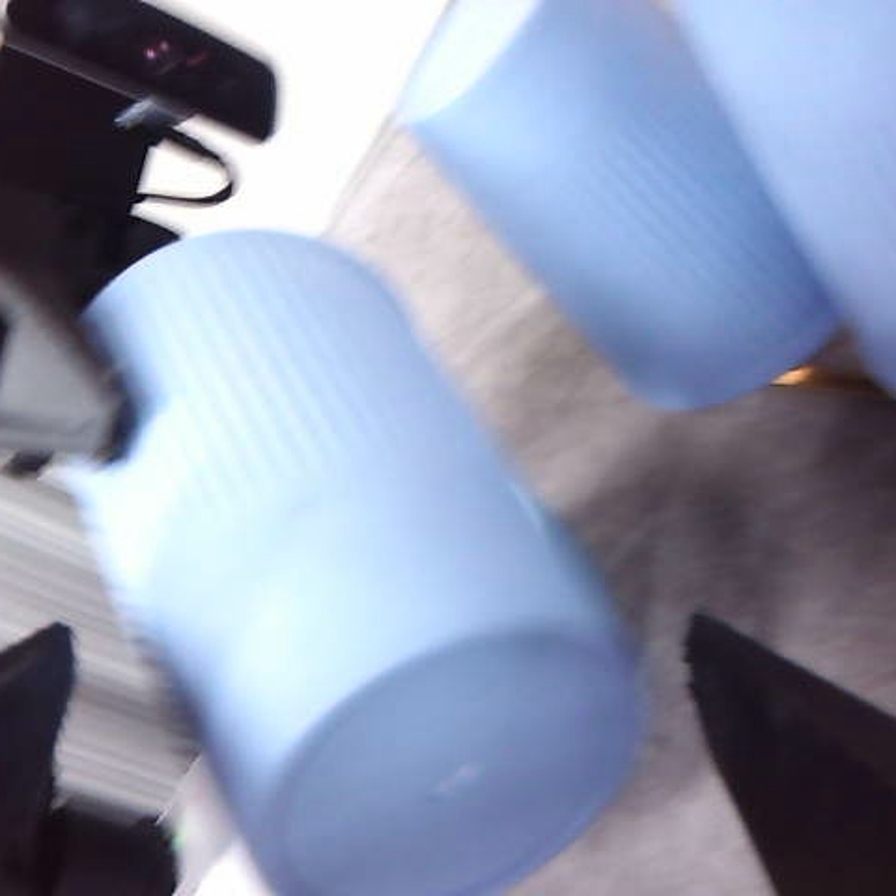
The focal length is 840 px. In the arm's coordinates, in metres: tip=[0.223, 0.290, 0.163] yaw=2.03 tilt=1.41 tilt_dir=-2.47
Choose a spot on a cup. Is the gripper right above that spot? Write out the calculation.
Cup: at (350, 600)
Where the gripper would land: (412, 660)
Error right in the picture ≈ -0.003 m
Error up in the picture ≈ 0.009 m
Picture right, in the arm's axes = (cos(yaw), sin(yaw)) = (cos(2.03), sin(2.03)) = (-0.443, 0.896)
Picture up, in the arm's axes = (-sin(yaw), cos(yaw)) = (-0.896, -0.443)
Move = error right × picture right + error up × picture up = -0.003 × (-0.443, 0.896) + 0.009 × (-0.896, -0.443) = (-0.007, -0.007) m
Goal = tip + move = (0.223, 0.290) + (-0.007, -0.007) = (0.216, 0.283) m
Distance to move = √((-0.007)² + (-0.007)²) = 0.010 m
Lined up (within 0.02 m)? 0.010 < 0.02, so yes
